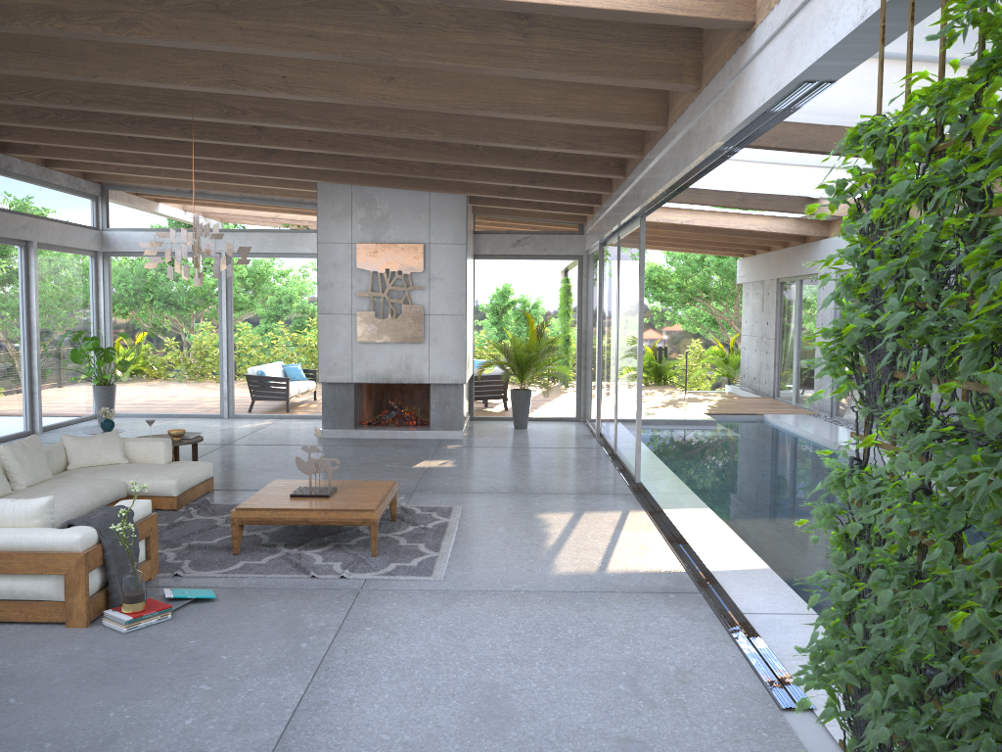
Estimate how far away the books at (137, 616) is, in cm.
487.6
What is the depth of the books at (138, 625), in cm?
486.5
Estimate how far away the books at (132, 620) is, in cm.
488.3
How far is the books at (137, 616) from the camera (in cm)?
487.3
